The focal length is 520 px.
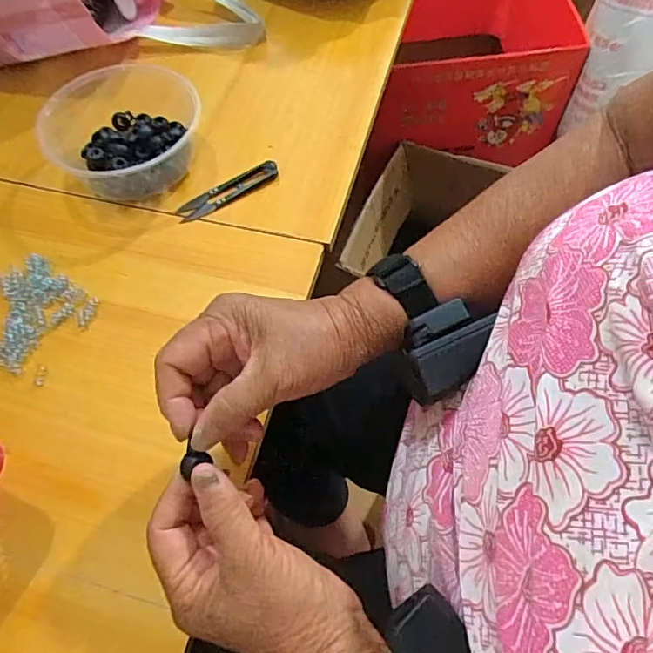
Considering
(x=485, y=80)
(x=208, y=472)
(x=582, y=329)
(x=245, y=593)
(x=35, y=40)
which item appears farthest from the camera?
(x=485, y=80)

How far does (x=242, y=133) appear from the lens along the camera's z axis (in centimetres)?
53.3

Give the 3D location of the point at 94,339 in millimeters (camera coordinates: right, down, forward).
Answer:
(-187, 10, 421)

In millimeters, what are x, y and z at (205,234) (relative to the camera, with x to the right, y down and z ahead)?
(-108, -82, 470)

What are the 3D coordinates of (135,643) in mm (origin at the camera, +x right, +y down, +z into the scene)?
(-117, 195, 321)

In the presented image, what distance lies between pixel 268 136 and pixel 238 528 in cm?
39.2

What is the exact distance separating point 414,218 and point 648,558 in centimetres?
89.4

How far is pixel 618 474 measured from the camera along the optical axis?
0.576ft

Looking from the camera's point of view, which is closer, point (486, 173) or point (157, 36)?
point (157, 36)

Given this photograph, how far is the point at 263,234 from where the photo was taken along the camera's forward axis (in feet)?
1.527

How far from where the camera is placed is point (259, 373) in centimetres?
27.9

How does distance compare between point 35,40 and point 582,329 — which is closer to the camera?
point 582,329

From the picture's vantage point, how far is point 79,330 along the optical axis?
424mm

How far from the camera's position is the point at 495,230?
30.4 cm

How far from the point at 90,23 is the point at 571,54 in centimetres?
70.3

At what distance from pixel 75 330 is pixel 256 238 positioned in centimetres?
16.7

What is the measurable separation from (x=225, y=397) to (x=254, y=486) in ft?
0.238

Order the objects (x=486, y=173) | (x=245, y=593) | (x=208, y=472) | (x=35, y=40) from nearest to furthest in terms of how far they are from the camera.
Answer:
(x=245, y=593) → (x=208, y=472) → (x=35, y=40) → (x=486, y=173)

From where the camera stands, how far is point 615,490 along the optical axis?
0.573 feet

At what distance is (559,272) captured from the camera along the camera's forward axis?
0.695 feet

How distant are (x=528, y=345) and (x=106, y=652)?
30.6 centimetres

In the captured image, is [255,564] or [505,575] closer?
[505,575]

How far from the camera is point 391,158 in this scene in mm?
927
